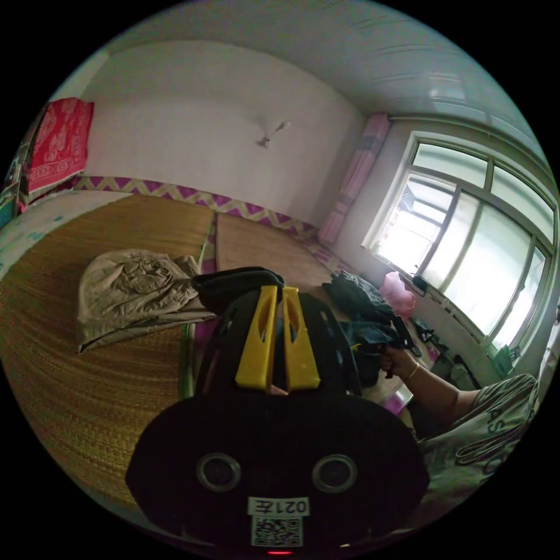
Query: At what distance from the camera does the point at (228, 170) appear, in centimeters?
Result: Maybe 157 cm.
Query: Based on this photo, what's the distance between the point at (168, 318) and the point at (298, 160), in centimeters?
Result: Approximately 217 cm.
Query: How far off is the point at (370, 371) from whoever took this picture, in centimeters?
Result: Around 54 cm.
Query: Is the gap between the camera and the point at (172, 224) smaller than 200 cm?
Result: Yes.
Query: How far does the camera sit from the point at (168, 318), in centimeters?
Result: 39 cm or so.
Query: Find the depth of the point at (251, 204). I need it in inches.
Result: Its depth is about 75 in.
